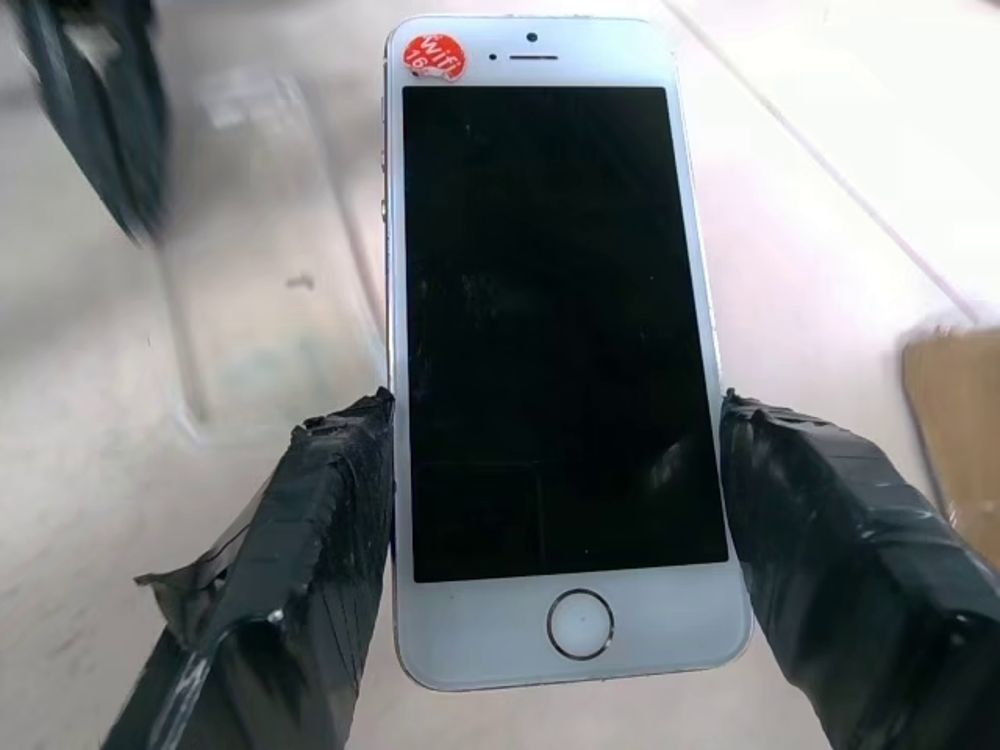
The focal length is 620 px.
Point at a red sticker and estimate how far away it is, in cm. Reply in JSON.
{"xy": [432, 53], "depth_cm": 11.3}
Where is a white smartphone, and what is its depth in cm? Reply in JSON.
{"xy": [564, 547], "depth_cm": 9.2}
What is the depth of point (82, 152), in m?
0.174
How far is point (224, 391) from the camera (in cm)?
17.8
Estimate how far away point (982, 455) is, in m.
0.188
